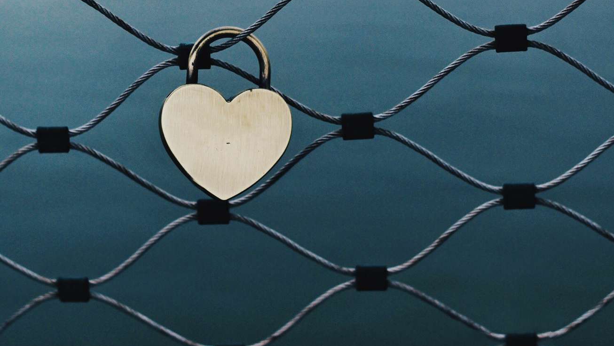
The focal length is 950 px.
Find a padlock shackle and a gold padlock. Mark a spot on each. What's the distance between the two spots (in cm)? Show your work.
Padlock shackle: at (229, 34), depth ≈ 38.9 cm
Gold padlock: at (225, 125), depth ≈ 36.9 cm
Offset across the image ≈ 3.8 cm
Depth offset = 38.9 − 36.9 = 2.0 cm
Straight-line distance = √(offset across the image² + depth offset²) = √(3.8² + 2.0²) = 4.3 cm
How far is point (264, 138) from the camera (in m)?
0.37
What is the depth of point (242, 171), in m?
0.37
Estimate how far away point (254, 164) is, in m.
0.37
